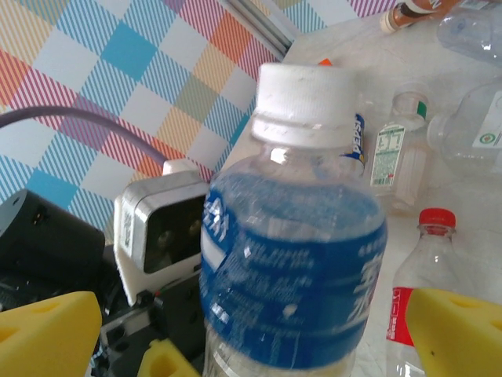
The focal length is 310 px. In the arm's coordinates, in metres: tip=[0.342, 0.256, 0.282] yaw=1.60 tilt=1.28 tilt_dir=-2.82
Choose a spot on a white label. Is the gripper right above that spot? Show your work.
White label: pixel (389, 140)
Going straight down, the gripper lands: below the image
Offset right in the image ≈ 0.016 m
Offset up in the image ≈ 0.230 m
Image right, in the arm's axes = (cos(yaw), sin(yaw)) = (cos(1.60), sin(1.60)) = (-0.029, 1.000)
Image up, in the arm's axes = (-sin(yaw), cos(yaw)) = (-1.000, -0.029)
Move = offset right · image right + offset up · image up = 0.016 · (-0.029, 1.000) + 0.230 · (-1.000, -0.029) = (-0.230, 0.009) m
New position = tip + move = (0.342, 0.256) + (-0.230, 0.009) = (0.112, 0.265) m
Length of the move = √((-0.230)² + 0.009²) = 0.230 m
Lined up (within 0.02 m)? 0.230 ≥ 0.02, so no
